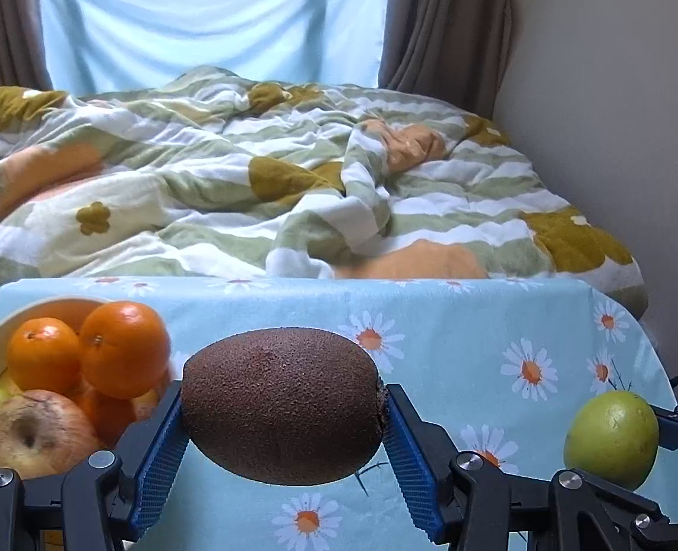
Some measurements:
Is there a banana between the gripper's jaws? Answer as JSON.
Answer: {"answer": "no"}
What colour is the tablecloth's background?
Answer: The tablecloth's background is light blue.
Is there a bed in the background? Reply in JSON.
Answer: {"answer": "yes"}
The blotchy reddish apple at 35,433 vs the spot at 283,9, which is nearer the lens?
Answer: The blotchy reddish apple at 35,433.
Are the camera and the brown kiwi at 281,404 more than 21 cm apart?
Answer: No.
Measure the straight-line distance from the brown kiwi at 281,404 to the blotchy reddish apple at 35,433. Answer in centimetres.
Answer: About 14.3 cm.
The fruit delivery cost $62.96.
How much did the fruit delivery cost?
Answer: The fruit delivery cost $62.96.
